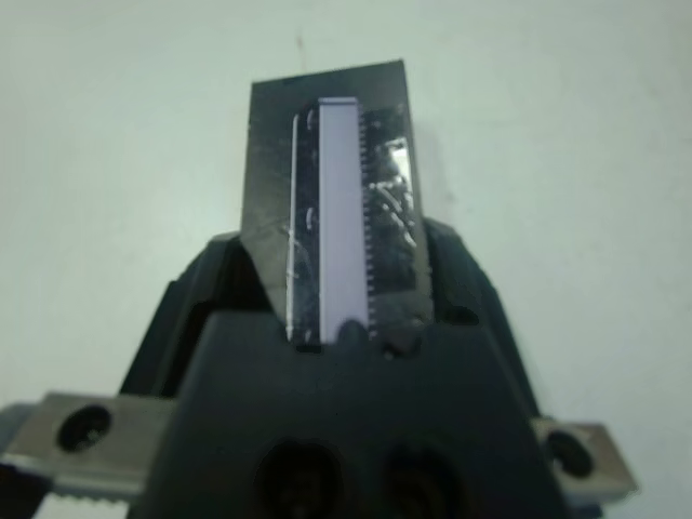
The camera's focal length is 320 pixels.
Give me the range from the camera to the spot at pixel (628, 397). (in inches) 3.6
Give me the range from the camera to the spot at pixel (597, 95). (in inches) 4.6
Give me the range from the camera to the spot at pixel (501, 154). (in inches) 4.5
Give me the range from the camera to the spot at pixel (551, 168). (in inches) 4.4
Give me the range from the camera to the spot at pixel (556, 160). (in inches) 4.4
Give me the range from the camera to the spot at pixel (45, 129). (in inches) 5.6
